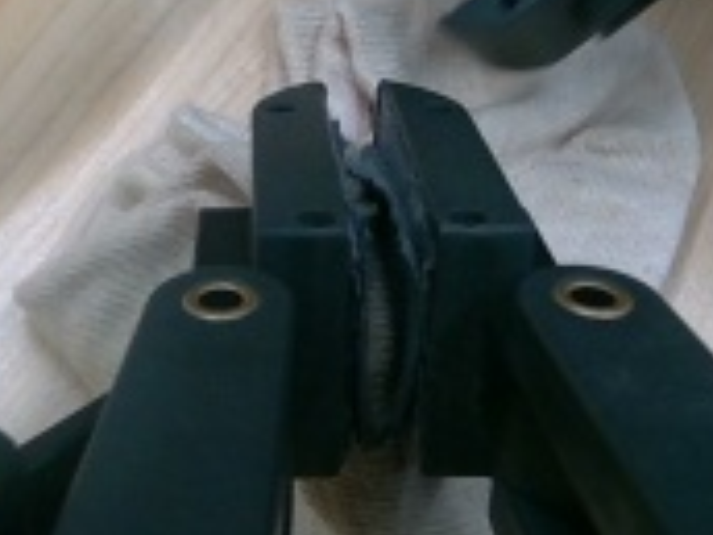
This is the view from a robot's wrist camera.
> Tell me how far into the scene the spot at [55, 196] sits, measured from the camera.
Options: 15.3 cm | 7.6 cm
15.3 cm
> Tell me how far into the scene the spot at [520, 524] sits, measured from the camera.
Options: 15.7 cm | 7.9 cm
7.9 cm
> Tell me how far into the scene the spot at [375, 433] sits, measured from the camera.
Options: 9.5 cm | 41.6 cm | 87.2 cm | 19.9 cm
9.5 cm
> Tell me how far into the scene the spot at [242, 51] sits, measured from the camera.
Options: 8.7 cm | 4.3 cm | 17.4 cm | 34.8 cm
17.4 cm
